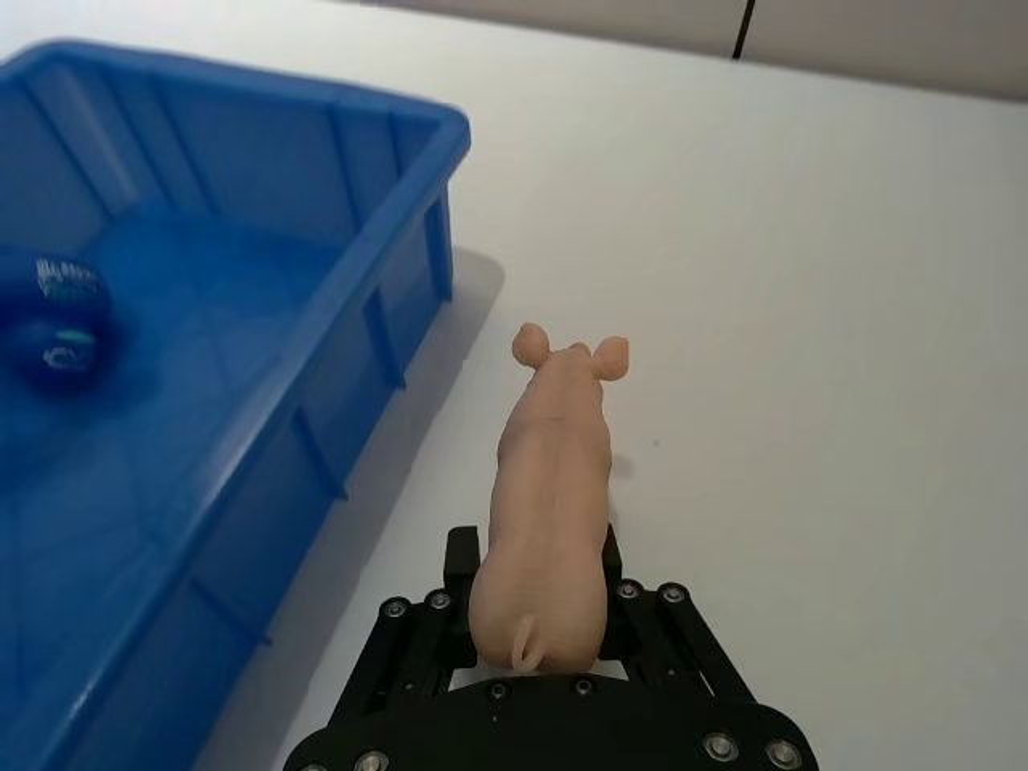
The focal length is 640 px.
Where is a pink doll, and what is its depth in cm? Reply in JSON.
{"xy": [548, 473], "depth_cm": 15.1}
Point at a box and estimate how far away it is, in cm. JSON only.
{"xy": [421, 116], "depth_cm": 21.5}
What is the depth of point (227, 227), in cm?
28.4
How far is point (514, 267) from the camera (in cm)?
27.7
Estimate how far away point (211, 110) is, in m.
0.242
